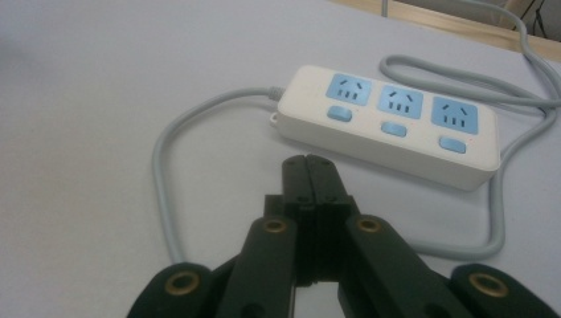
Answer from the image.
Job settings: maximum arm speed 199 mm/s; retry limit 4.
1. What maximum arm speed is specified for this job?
199 mm/s
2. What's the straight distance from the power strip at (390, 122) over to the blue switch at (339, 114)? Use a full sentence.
distance from the power strip at (390, 122) to the blue switch at (339, 114) is roughly 1.6 in
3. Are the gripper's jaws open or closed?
Closed
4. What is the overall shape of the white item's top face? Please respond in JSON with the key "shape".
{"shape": "rectangular"}
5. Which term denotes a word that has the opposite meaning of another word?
Antonym
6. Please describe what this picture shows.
A dark gripper is positioned in front of a white power strip with blue sockets and switches, which rests on a pale surface with a grey cable running around it.
